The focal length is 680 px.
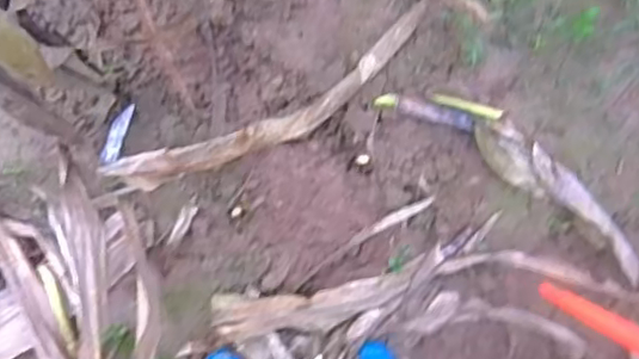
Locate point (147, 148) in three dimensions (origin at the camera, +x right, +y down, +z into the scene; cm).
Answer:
(-31.6, -5.8, 127.3)

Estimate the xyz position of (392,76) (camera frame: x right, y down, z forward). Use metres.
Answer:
(0.134, -0.189, 1.236)

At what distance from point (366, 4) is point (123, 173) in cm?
54.3

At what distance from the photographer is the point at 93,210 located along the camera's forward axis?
124.2 centimetres

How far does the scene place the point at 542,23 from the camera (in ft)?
4.09

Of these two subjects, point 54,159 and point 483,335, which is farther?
point 54,159

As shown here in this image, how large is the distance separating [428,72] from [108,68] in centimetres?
58.6

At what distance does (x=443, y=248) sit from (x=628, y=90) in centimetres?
47.3

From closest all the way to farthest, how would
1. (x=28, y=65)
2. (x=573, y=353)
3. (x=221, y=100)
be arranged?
1. (x=28, y=65)
2. (x=573, y=353)
3. (x=221, y=100)

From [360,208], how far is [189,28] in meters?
0.45

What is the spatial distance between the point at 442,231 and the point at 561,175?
0.23 metres

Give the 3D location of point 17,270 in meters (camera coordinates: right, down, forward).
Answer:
(-0.515, 0.154, 1.203)

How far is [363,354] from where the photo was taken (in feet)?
3.82

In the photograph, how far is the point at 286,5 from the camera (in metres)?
1.28

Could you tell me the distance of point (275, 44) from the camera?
127.5 cm

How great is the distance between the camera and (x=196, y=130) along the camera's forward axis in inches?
49.71

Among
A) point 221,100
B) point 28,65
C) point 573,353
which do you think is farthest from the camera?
point 221,100

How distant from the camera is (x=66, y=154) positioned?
4.195 feet

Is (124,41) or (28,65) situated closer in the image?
(28,65)

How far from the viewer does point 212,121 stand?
1.26 meters

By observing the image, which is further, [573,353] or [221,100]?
[221,100]

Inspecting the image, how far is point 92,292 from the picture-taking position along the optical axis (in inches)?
46.88

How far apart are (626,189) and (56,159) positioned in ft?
3.44
